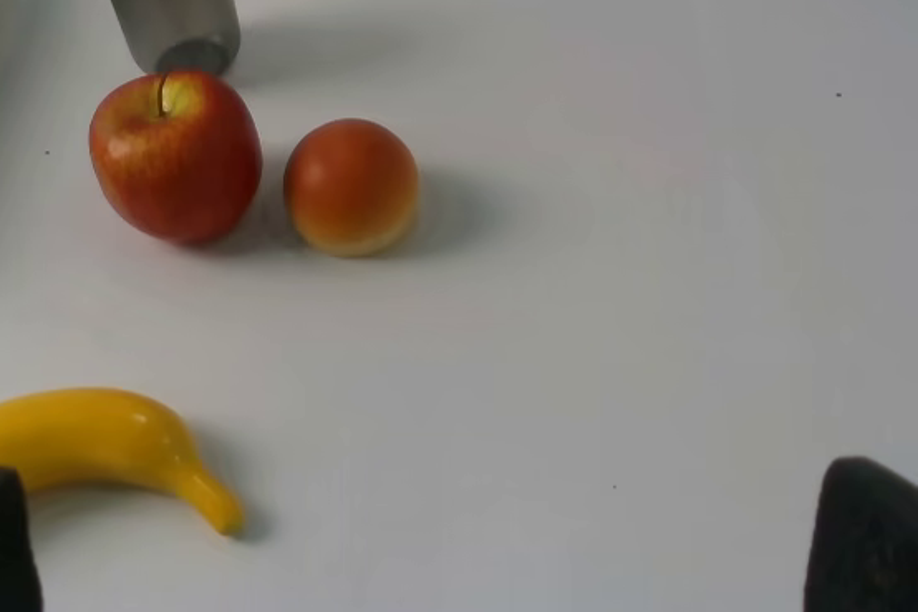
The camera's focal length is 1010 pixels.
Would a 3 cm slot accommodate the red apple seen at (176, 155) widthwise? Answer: No.
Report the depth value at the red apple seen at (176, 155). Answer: 45.2 cm.
